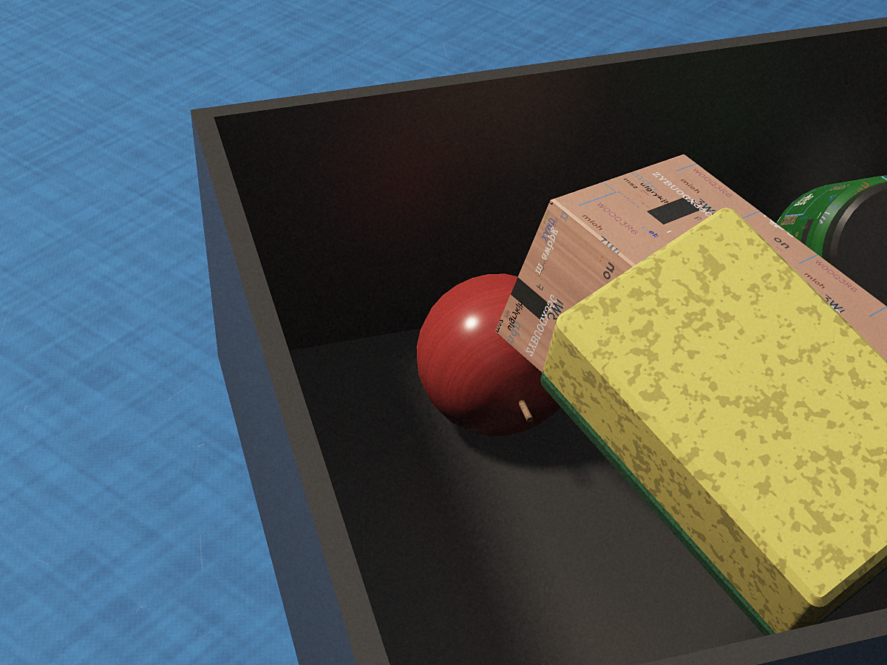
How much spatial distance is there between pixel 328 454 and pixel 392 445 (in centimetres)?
2.5

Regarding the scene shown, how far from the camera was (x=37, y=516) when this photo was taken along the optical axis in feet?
1.869

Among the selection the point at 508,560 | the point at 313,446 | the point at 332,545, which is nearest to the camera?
the point at 332,545

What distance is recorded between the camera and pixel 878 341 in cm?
50.8

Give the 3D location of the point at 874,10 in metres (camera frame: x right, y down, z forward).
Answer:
(0.257, -0.192, 0.904)

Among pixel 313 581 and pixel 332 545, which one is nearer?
pixel 332 545

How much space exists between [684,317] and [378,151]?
199 millimetres

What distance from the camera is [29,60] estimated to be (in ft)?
2.792

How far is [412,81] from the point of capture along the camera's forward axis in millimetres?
588

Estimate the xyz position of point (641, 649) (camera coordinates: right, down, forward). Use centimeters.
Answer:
(6.7, 10.8, 51.7)

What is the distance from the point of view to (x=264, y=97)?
819 millimetres

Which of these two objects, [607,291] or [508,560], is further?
[508,560]

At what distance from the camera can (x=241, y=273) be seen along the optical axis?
0.488 meters

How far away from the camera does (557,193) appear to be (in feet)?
2.074

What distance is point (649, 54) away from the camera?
1.991 ft

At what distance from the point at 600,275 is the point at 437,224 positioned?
13.0 centimetres

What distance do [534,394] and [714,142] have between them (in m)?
0.148

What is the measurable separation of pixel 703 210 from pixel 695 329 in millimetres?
117

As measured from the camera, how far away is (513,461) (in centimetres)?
59.0

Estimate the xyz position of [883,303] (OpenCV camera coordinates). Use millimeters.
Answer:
(158, -10, 544)

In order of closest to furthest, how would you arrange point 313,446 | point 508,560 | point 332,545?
1. point 332,545
2. point 313,446
3. point 508,560

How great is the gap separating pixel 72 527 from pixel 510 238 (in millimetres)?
214

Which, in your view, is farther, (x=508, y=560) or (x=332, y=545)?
(x=508, y=560)
